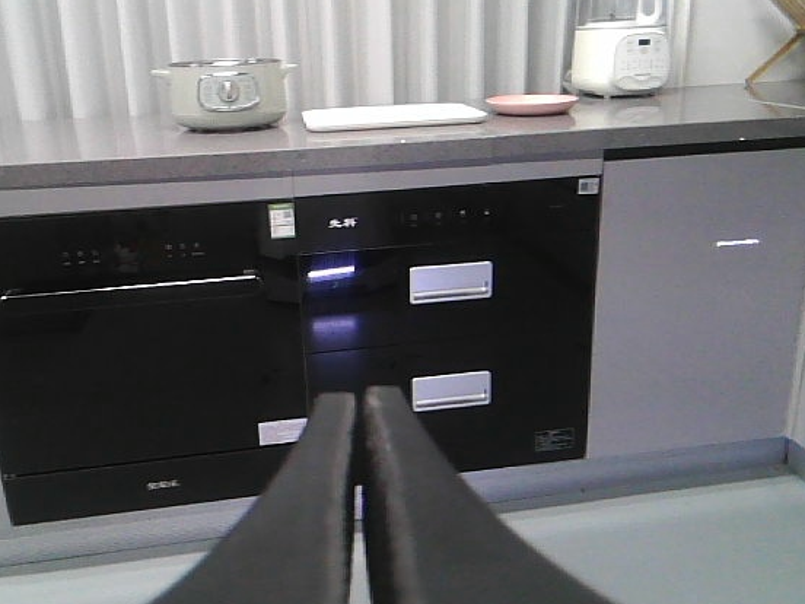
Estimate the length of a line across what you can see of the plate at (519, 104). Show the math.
True span ≈ 17.6 cm
Opposite edges: (489, 104), (573, 104)
Apparent span = 573 − 489 = 84 px
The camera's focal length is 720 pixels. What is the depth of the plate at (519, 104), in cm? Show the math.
Depth = focal length × true span / apparent span = 720 × 17.6 / 84 = 150.9 cm
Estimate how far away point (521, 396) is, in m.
1.49
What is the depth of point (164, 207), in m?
1.25
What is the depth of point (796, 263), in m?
1.47
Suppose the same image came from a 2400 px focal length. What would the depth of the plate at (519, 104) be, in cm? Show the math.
Depth = focal length × true span / apparent span = 2400 × 17.6 / 84 = 502.9 cm
